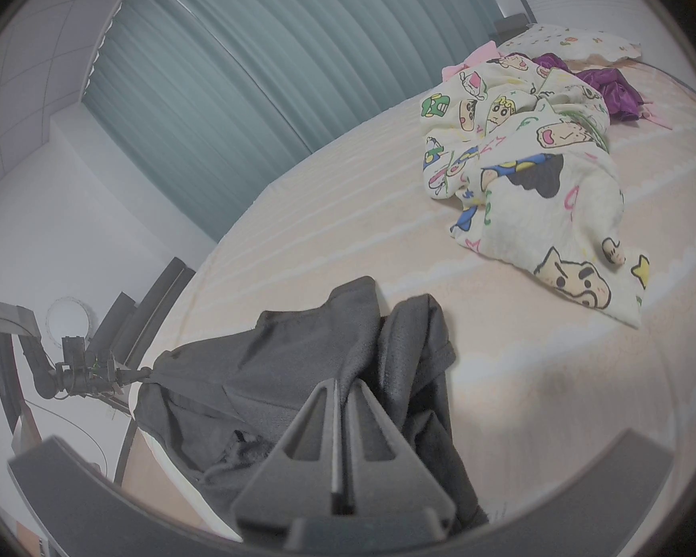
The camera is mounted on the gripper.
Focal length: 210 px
Prompt: In this picture, how far from the camera is the point at (317,94)?
A: 174.8 in
B: 44.3 in
C: 88.0 in
D: 22.3 in
Response: B

Prompt: From the camera, how far is the point at (467,202)?
A: 8.9 in
B: 5.7 in
Response: B

Prompt: Quick one: the point at (214,440) or the point at (263,173), which is farther out from the camera?
A: the point at (263,173)
B: the point at (214,440)
Response: A

Prompt: dist the point at (467,202) to the point at (214,440)?
A: 12.4 in
B: 38.8 in
C: 21.9 in
D: 7.0 in
Response: A

Prompt: Give the depth of the point at (485,298) relative to the camera.
A: 3.4 in
B: 4.9 in
Response: B

Prompt: How far off is the point at (307,334) from whoever took this picture?
A: 7.0 in
B: 10.8 in
C: 4.5 in
Response: A

Prompt: Where along the depth axis is the point at (307,192), counting from the camera?
A: 3.6 in
B: 11.5 in
C: 20.5 in
D: 6.5 in
Response: C

